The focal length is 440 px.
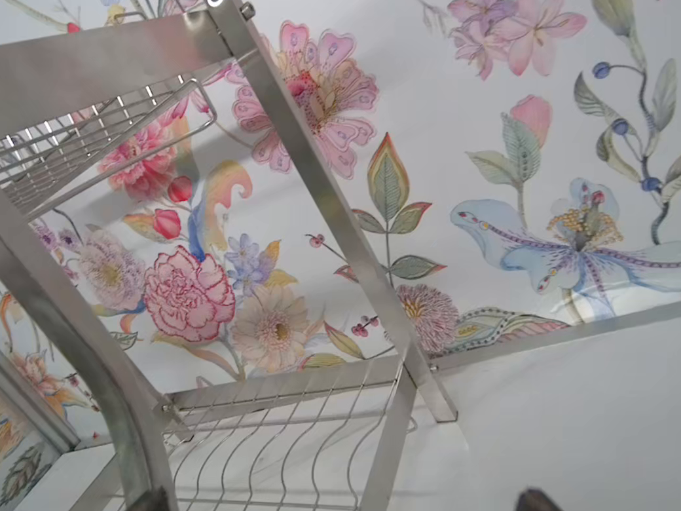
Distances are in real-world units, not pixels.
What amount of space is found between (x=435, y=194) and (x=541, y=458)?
9.35 inches

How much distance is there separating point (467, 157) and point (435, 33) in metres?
0.106

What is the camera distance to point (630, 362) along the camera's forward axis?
0.354m

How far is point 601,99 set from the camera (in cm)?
36.5

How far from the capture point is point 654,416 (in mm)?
309

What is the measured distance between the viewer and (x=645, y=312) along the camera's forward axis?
1.329 feet

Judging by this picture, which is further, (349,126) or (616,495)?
(349,126)

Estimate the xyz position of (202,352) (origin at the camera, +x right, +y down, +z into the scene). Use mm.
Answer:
(-201, 132, 632)

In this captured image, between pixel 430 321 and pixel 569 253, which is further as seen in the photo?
pixel 430 321

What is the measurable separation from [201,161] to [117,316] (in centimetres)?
29.6

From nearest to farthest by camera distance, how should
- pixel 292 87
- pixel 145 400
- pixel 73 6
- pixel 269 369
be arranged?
1. pixel 145 400
2. pixel 292 87
3. pixel 73 6
4. pixel 269 369

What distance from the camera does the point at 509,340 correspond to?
1.552 feet

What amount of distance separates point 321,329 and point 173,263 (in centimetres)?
21.1

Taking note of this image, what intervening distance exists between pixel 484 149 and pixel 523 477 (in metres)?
0.260

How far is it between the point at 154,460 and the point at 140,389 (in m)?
0.025

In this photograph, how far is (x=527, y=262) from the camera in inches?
17.56

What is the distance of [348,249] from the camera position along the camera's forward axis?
33.8 cm

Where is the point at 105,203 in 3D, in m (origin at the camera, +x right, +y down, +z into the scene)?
(-0.302, -0.062, 0.562)

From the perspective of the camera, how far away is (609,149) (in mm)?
380

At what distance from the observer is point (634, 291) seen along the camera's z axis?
0.420 meters

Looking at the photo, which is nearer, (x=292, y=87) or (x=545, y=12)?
(x=545, y=12)

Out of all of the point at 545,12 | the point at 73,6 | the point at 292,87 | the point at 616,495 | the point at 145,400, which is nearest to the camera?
the point at 145,400

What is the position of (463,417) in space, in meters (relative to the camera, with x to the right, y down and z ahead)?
(0.110, 0.136, 0.390)
